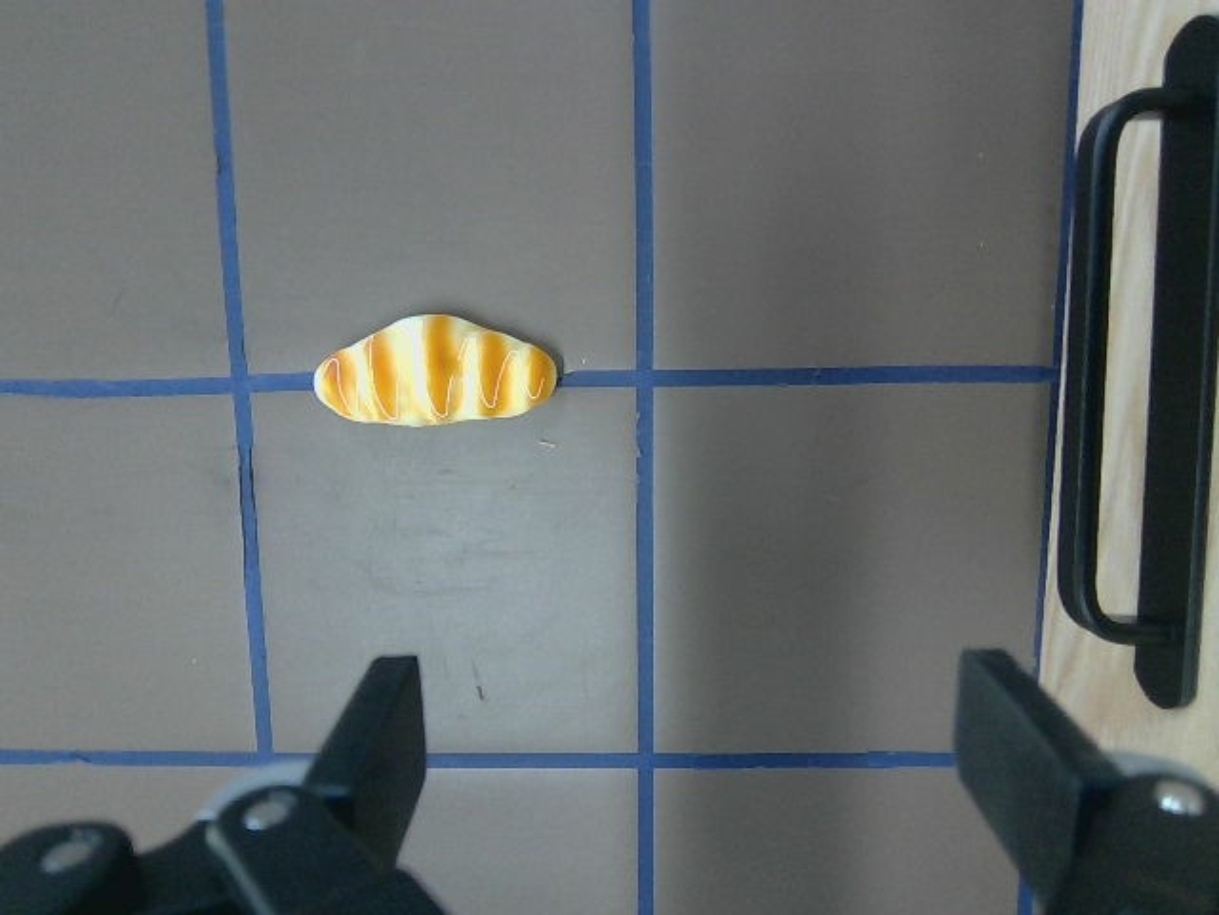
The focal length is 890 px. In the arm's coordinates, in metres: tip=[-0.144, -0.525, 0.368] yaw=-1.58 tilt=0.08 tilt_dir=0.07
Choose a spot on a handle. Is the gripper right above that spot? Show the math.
Handle: pixel (1088, 382)
Going straight down, the gripper lands at: (664, 443)
Offset right in the picture ≈ 0.167 m
Offset up in the picture ≈ 0.041 m
Picture right, in the arm's axes = (cos(yaw), sin(yaw)) = (cos(-1.58), sin(-1.58)) = (-0.009, -1.000)
Picture up, in the arm's axes = (-sin(yaw), cos(yaw)) = (1.000, -0.009)
Move = offset right × picture right + offset up × picture up = 0.167 × (-0.009, -1.000) + 0.041 × (1.000, -0.009) = (0.039, -0.167) m
Goal = tip + move = (-0.144, -0.525) + (0.039, -0.167) = (-0.105, -0.692) m
Distance to move = √(0.039² + (-0.167)²) = 0.171 m
Lined up (within 0.02 m)? 0.171 ≥ 0.02, so no
